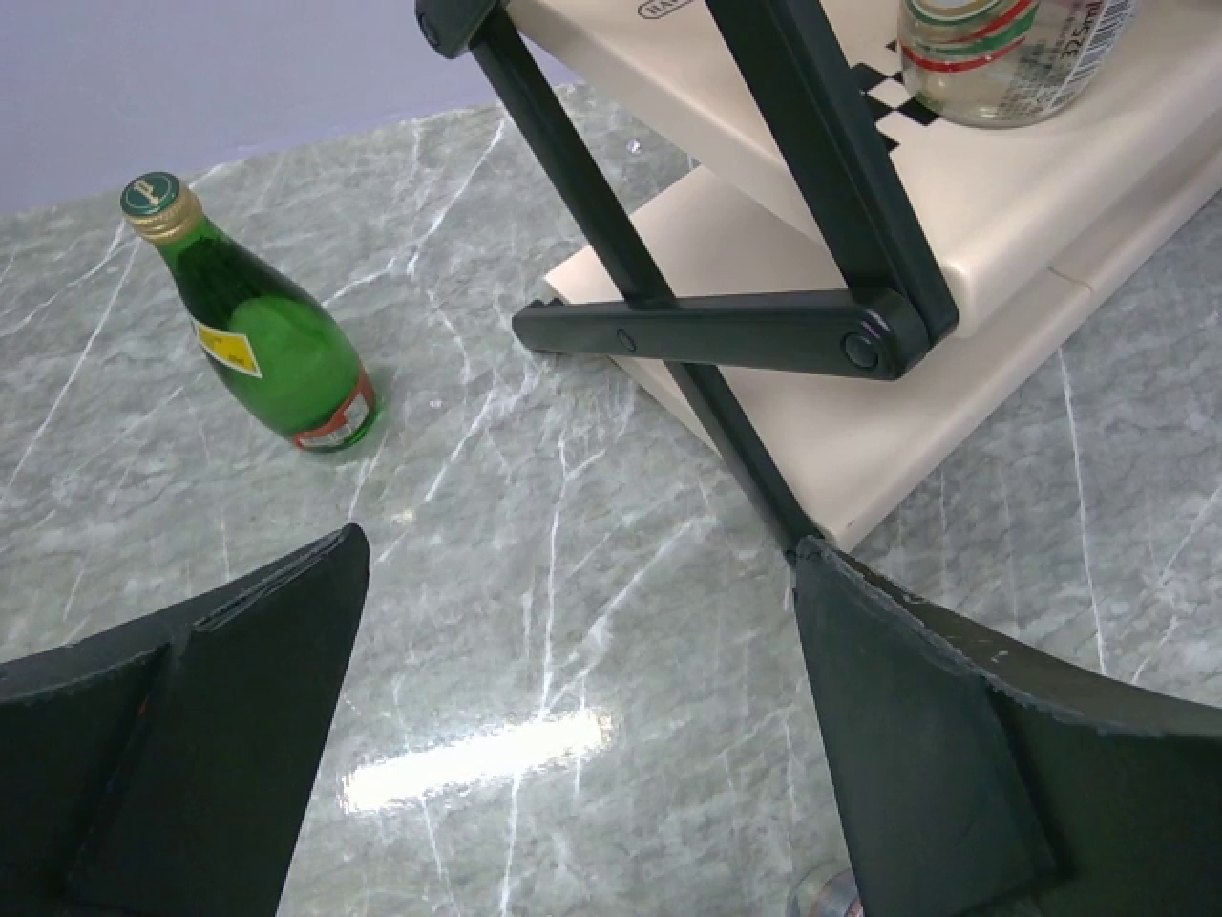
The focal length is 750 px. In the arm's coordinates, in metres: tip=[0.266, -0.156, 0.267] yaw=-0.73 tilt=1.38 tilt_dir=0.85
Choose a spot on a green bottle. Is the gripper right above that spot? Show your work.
Green bottle: pixel (258, 325)
Going straight down, the gripper lands at: (621, 743)
Gap right in the picture ≈ -0.177 m
Gap up in the picture ≈ 0.176 m
Picture right, in the arm's axes = (cos(yaw), sin(yaw)) = (cos(-0.73), sin(-0.73)) = (0.745, -0.667)
Picture up, in the arm's axes = (-sin(yaw), cos(yaw)) = (0.667, 0.745)
Move = gap right × picture right + gap up × picture up = -0.177 × (0.745, -0.667) + 0.176 × (0.667, 0.745) = (-0.014, 0.249) m
Goal = tip + move = (0.266, -0.156) + (-0.014, 0.249) = (0.252, 0.093) m
Distance to move = √((-0.014)² + 0.249²) = 0.249 m
Lined up (within 0.02 m)? 0.249 ≥ 0.02, so no
